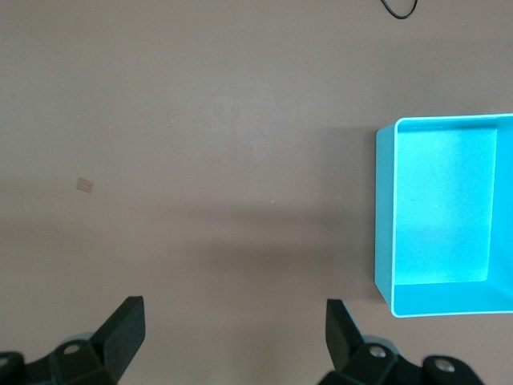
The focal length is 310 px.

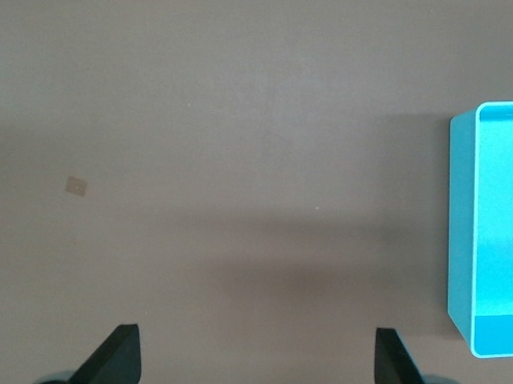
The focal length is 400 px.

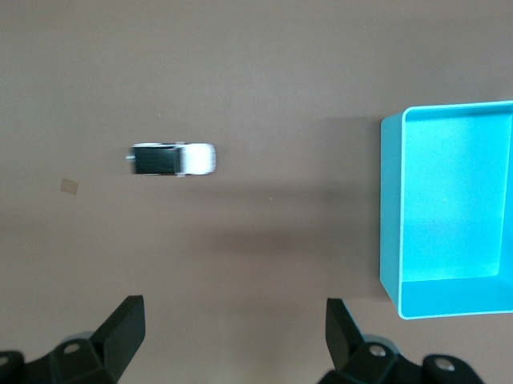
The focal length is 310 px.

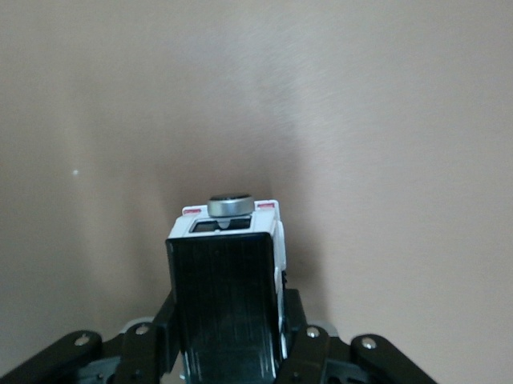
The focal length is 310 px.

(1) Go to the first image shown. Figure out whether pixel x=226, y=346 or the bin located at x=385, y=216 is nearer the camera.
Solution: The bin located at x=385, y=216.
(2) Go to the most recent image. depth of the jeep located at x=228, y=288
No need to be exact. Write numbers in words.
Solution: Five inches.
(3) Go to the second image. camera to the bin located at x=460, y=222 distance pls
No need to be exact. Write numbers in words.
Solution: Twenty inches.
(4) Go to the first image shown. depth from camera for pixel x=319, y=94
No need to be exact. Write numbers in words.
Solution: Twenty-two inches.
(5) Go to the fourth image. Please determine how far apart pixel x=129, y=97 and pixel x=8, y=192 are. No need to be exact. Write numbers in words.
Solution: Four inches.
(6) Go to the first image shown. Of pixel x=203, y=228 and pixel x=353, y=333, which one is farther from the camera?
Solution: Pixel x=203, y=228.
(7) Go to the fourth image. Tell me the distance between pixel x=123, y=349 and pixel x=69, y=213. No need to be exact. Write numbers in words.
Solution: Five inches.
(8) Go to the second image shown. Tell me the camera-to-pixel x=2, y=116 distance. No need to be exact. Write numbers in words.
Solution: Twenty-four inches.
